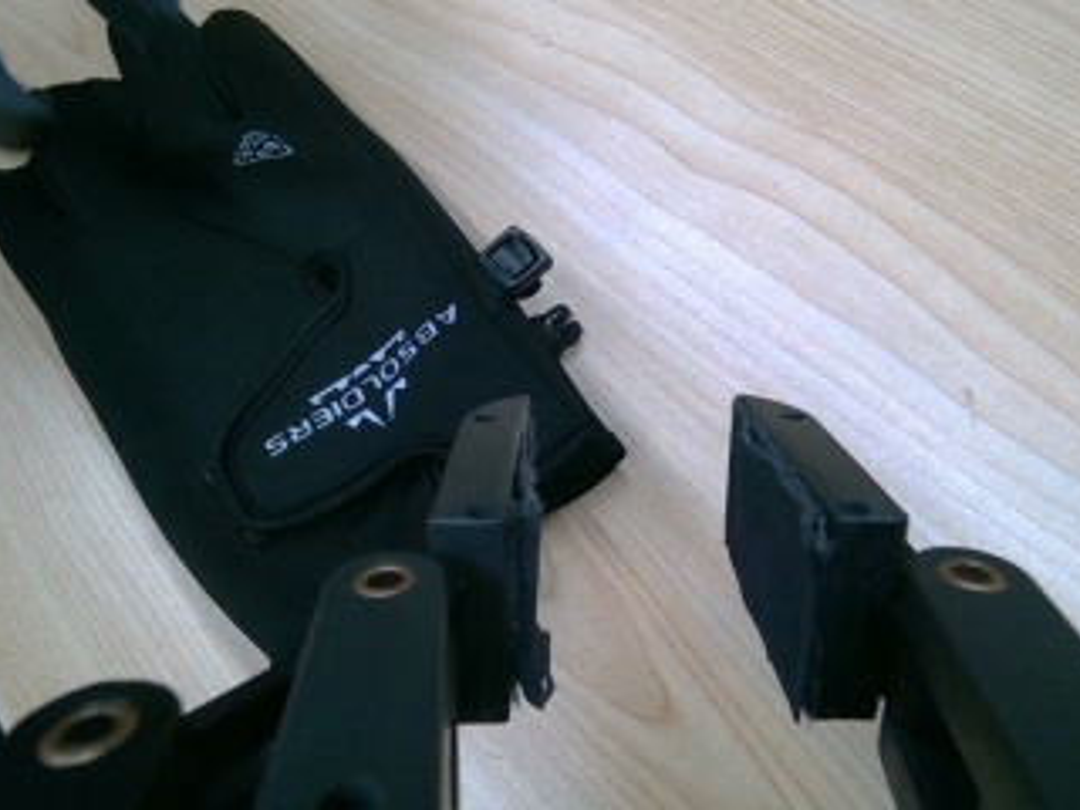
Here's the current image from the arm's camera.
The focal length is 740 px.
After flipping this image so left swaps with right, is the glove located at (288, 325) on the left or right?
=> right
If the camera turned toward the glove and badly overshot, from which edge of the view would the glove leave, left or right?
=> right
